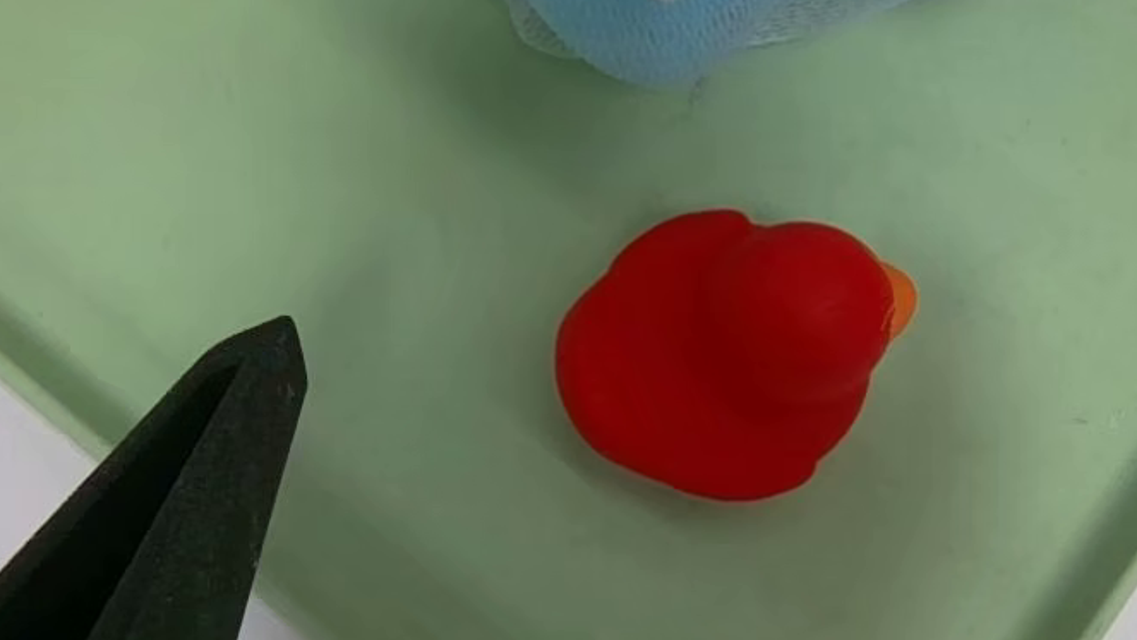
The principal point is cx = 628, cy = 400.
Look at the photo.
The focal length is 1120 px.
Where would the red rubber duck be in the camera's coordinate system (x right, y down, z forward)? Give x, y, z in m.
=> (0.015, -0.011, 0.158)
